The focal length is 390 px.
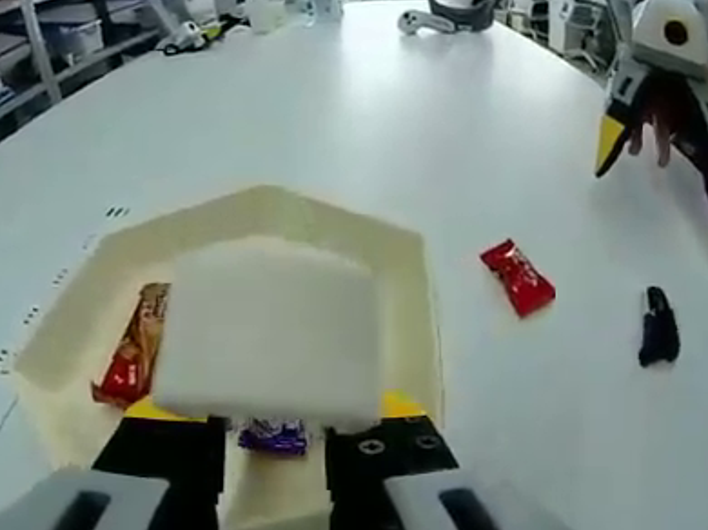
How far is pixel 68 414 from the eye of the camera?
0.136m

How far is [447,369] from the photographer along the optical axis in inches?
6.90

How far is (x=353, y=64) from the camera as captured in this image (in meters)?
0.569

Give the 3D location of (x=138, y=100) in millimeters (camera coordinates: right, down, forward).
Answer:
(-378, -291, 561)

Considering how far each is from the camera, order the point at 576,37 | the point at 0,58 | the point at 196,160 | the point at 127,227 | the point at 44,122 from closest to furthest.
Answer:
the point at 127,227 < the point at 196,160 < the point at 44,122 < the point at 0,58 < the point at 576,37

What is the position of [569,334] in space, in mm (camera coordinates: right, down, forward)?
(117, 40, 181)

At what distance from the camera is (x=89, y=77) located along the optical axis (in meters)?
2.148

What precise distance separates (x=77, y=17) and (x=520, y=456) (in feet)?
11.849

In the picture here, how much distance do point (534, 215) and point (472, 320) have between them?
0.109 meters

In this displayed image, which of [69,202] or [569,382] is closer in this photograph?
[569,382]

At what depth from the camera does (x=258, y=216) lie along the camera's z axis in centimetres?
23.5

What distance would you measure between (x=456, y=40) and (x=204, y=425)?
0.815m

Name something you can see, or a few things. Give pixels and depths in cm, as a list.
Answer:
- tray [402,255]: 19.6 cm

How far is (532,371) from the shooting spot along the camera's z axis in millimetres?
169

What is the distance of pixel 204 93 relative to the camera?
20.75 inches

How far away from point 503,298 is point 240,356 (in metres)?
0.167

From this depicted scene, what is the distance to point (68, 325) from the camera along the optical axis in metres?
0.166

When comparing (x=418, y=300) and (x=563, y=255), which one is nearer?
(x=418, y=300)
